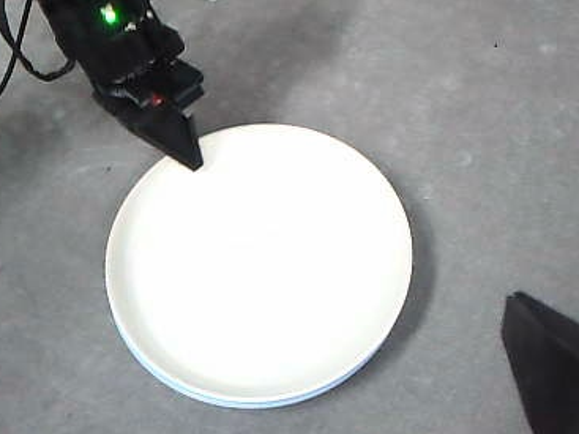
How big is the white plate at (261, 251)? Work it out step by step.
Actual size ≈ 20.7 cm
Opposite edges: (104, 265), (412, 265)
Size in the image = 412 - 104 = 308 px
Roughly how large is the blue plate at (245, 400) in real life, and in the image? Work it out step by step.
Actual size ≈ 20.7 cm
Opposite edges: (104, 265), (412, 265)
Size in the image = 412 - 104 = 308 px
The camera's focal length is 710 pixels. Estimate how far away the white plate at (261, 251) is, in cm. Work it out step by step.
Distance = focal length * actual size / size in the image = 710 * 20.7 / 308 = 47.7 cm
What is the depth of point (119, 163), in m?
0.569
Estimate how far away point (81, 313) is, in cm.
49.3
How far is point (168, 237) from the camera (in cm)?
51.0
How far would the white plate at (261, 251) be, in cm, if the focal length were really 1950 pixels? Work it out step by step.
Distance = focal length * actual size / size in the image = 1950 * 20.7 / 308 = 131.1 cm
